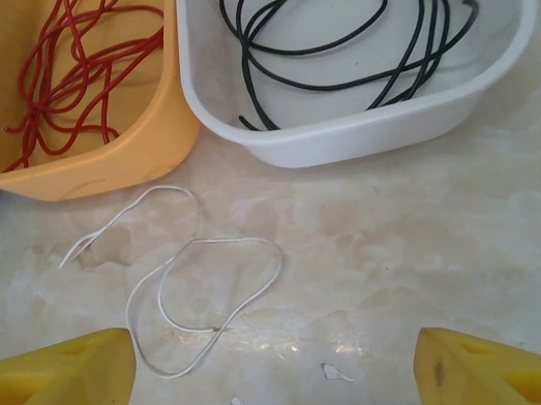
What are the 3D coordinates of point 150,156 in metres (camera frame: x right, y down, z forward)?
(-0.067, -0.026, 0.228)

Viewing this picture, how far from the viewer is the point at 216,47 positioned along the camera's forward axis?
0.253m

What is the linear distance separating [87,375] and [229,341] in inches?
6.20

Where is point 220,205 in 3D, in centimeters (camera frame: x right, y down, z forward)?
(-3.0, 0.2, 24.9)

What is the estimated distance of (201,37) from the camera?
229mm

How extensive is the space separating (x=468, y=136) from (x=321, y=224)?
0.094 metres

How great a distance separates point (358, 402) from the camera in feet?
0.646

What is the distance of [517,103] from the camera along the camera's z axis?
0.720 feet

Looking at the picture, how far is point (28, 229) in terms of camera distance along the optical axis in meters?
0.284

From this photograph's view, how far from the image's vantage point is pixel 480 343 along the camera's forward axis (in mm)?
81

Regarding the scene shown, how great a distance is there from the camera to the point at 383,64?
0.804ft

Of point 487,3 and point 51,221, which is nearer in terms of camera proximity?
point 487,3

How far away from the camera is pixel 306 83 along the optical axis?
0.256 meters

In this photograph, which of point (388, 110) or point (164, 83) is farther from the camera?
point (164, 83)

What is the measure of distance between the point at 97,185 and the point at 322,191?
0.443 ft

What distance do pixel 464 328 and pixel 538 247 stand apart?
54 millimetres

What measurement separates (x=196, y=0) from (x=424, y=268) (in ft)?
0.645

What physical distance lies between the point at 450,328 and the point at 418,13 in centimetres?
18.4

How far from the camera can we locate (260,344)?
218mm

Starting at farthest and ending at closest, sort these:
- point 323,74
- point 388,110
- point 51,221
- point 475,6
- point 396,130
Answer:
point 51,221 > point 323,74 > point 475,6 > point 396,130 > point 388,110

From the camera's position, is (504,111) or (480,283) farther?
(504,111)

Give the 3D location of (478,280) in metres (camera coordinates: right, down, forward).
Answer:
(0.102, 0.038, 0.199)

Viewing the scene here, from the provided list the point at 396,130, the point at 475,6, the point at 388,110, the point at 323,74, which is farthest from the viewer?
the point at 323,74
